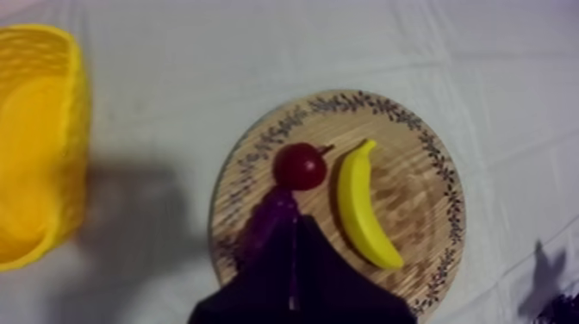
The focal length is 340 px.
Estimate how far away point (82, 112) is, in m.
0.287
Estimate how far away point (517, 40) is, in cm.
53.4
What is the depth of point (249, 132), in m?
0.371
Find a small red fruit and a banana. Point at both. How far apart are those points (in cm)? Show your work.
Small red fruit: pixel (300, 168), depth ~ 34.4 cm
Banana: pixel (364, 232), depth ~ 35.1 cm
Offset in the image plane ~ 9.9 cm
Depth offset = 35.1 - 34.4 = 0.7 cm
Total distance = sqrt(offset in the image plane**2 + depth offset**2) = sqrt(9.9**2 + 0.7**2) = 9.9 cm
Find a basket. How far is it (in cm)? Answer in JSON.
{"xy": [45, 109], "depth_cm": 31.3}
